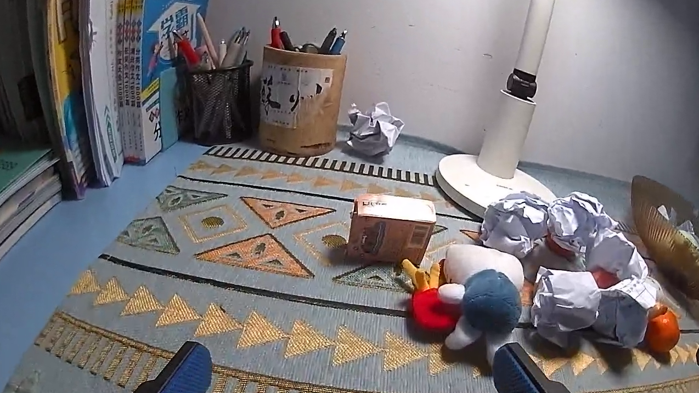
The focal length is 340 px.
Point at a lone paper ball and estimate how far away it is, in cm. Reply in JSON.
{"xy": [376, 129], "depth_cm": 36.1}
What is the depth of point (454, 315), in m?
0.19
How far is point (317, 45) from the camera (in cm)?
37.2
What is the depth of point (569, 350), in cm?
19.5
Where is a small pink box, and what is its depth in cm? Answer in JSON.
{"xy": [390, 235], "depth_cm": 23.1}
